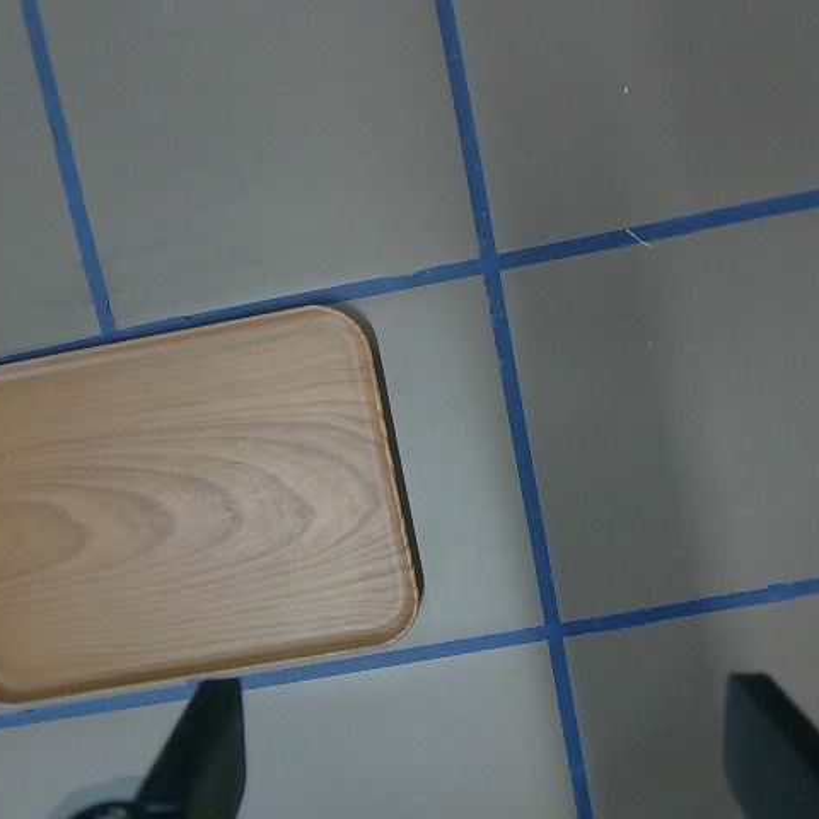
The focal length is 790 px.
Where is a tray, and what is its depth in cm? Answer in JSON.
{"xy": [166, 495], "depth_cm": 51.4}
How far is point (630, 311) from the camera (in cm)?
48.8
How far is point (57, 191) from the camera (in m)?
0.492
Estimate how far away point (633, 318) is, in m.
0.488
